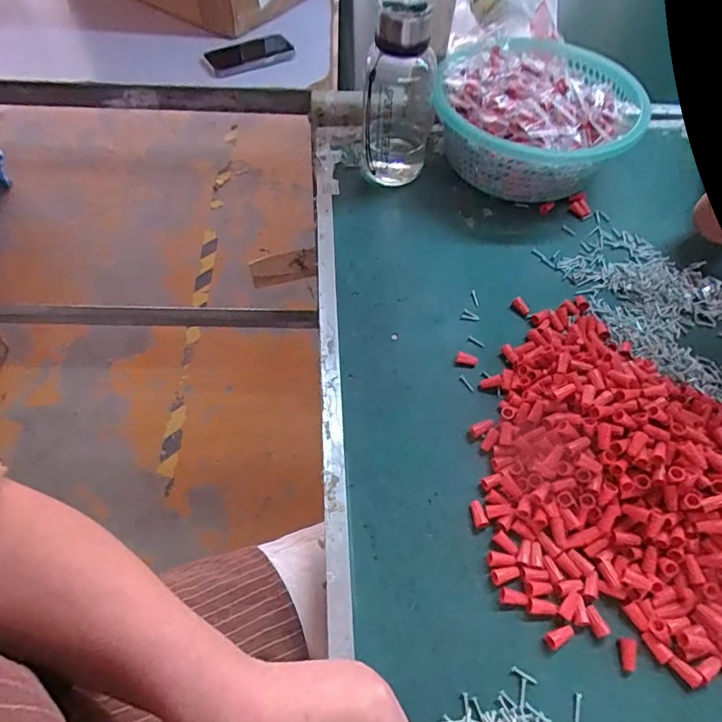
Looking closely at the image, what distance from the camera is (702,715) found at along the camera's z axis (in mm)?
367

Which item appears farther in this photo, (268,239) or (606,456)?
(268,239)

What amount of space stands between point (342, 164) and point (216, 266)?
3.027 feet

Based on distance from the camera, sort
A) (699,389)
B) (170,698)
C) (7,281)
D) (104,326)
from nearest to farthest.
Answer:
(170,698), (699,389), (104,326), (7,281)

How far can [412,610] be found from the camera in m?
0.402

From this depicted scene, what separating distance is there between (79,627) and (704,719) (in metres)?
0.440

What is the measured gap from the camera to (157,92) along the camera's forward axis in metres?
0.787

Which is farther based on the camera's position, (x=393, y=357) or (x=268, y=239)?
(x=268, y=239)

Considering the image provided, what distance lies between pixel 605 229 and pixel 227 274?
3.556 feet

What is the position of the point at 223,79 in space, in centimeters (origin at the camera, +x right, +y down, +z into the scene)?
(-23.6, -48.2, 83.8)

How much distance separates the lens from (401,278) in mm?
600

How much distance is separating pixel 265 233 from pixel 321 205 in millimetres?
1045

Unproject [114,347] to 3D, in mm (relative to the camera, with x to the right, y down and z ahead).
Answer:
(-685, -37, 1357)

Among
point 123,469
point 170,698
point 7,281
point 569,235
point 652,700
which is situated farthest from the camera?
point 7,281

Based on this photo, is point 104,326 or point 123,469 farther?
point 104,326

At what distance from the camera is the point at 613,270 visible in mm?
608

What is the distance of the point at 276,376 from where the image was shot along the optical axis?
4.416 feet

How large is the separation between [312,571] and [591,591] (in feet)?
0.782

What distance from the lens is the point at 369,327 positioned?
1.834 ft

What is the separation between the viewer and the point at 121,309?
131.2 cm

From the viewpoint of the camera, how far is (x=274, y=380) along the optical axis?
4.408 ft

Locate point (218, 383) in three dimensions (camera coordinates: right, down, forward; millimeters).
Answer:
(-397, 63, 1358)

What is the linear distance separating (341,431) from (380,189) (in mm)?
371
